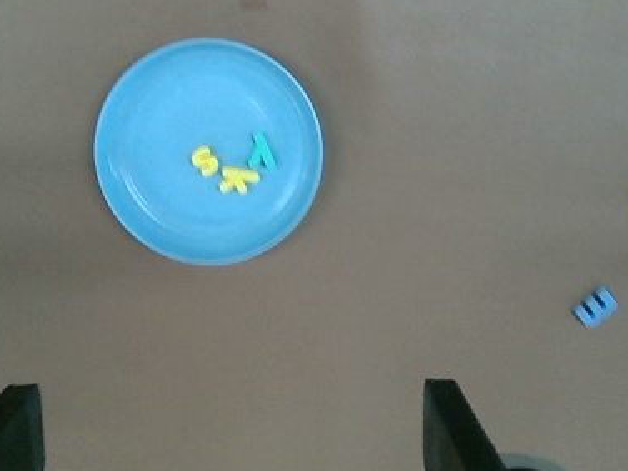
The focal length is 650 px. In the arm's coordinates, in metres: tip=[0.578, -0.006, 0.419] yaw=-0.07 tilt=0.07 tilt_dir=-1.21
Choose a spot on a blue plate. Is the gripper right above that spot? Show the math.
Blue plate: at (202, 92)
Going straight down, the gripper lands at: (252, 150)
Gap right in the image ~ -0.043 m
Gap up in the image ~ 0.053 m
Image right, in the arm's axes = (cos(yaw), sin(yaw)) = (cos(-0.07), sin(-0.07)) = (0.998, -0.070)
Image up, in the arm's axes = (-sin(yaw), cos(yaw)) = (0.070, 0.998)
Move = gap right * image right + gap up * image up = -0.043 * (0.998, -0.070) + 0.053 * (0.070, 0.998) = (-0.039, 0.056) m
Target = tip + move = (0.578, -0.006) + (-0.039, 0.056) = (0.539, 0.050) m
Distance to move = sqrt((-0.039)**2 + 0.056**2) = 0.068 m
Lined up (within 0.02 m)? 0.068 >= 0.02, so no
